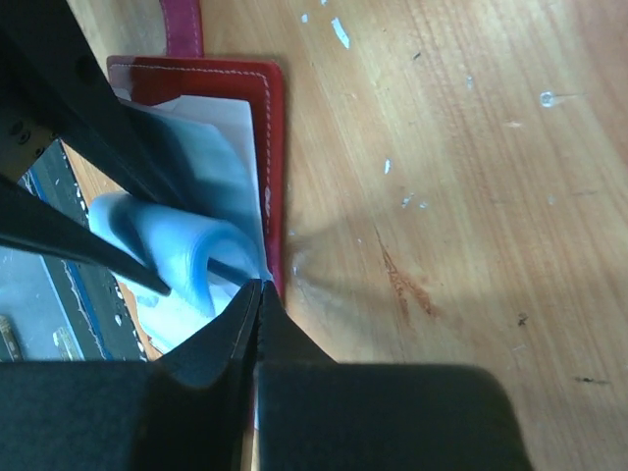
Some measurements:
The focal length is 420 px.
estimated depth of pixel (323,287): 147 mm.
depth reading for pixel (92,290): 293 mm.
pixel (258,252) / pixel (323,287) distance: 26 mm.
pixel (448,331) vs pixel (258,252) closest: Pixel (448,331).
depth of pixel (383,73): 110 mm.
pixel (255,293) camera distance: 125 mm.
